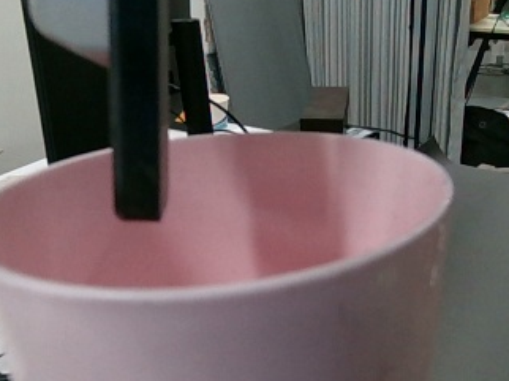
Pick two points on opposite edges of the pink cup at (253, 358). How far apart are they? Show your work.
Physical size ≈ 5.4 cm
Edge pixels: (8, 358), (429, 358)
Apparent size = 429 − 8 = 421 px
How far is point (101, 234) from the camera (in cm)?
11.4
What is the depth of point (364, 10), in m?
2.41
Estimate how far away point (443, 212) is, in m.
0.08
